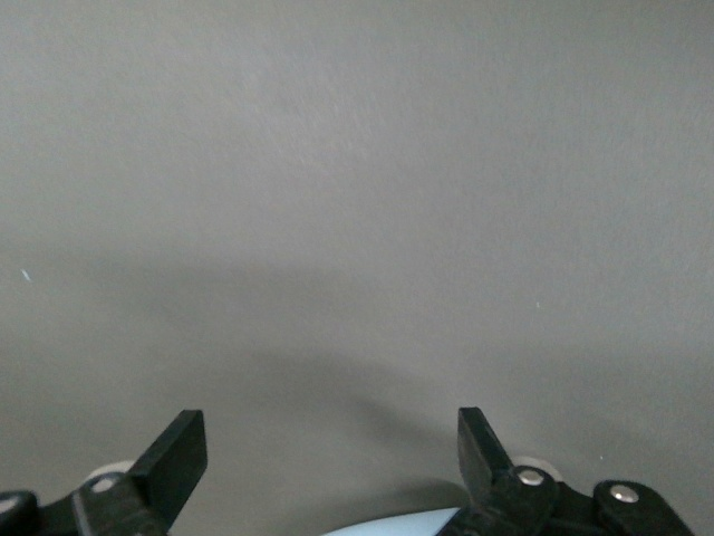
The estimated depth of the spot at column 334, row 423 from the camera is 25.3 centimetres.
Along the camera's viewing axis, the spot at column 212, row 297 is 26.7 centimetres out.
From the lens, the spot at column 527, row 449 is about 22.6 centimetres away.
